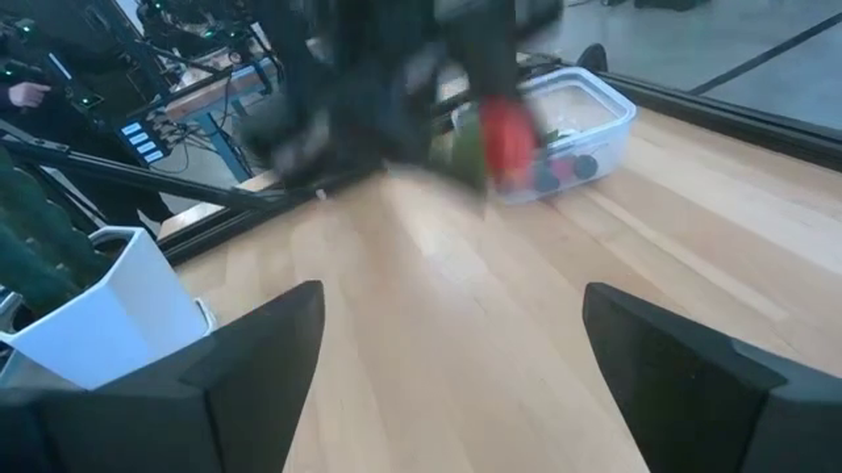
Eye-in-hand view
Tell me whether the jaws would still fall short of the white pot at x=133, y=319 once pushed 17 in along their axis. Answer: no
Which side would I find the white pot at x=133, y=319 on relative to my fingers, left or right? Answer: Hmm, left.
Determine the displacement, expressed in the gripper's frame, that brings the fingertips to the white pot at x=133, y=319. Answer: The gripper should go 10.2 in to the left, 5.6 in down and 8.6 in forward.
